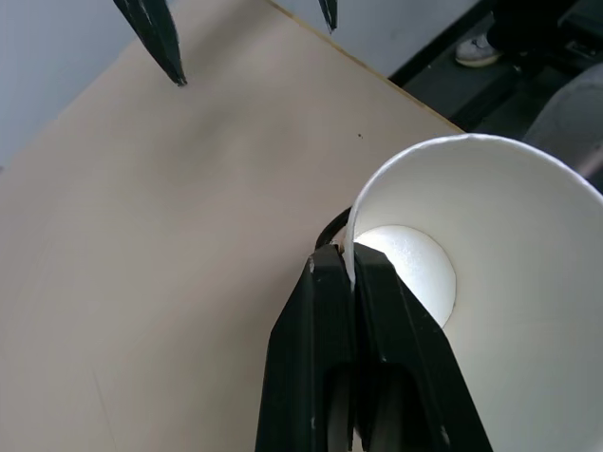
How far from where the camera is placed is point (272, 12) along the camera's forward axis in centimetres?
41.6

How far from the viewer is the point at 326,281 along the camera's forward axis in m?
0.071

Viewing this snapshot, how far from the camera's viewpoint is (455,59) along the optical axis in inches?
40.46

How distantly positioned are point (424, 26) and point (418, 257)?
0.982 m

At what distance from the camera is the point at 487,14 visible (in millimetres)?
1007

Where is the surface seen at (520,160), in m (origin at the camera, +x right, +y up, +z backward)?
(0.049, 0.015, -0.083)

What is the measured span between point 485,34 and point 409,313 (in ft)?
3.826

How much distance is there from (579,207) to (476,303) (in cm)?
6.0

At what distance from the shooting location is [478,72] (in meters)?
0.999

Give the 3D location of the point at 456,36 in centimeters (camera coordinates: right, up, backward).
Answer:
(41.9, 51.5, -100.7)

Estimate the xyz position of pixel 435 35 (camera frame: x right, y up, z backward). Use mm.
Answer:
(350, 500, -973)

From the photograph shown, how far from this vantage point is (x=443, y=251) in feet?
0.468

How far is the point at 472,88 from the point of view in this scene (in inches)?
39.17

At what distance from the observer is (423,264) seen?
142mm

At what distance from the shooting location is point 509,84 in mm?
878
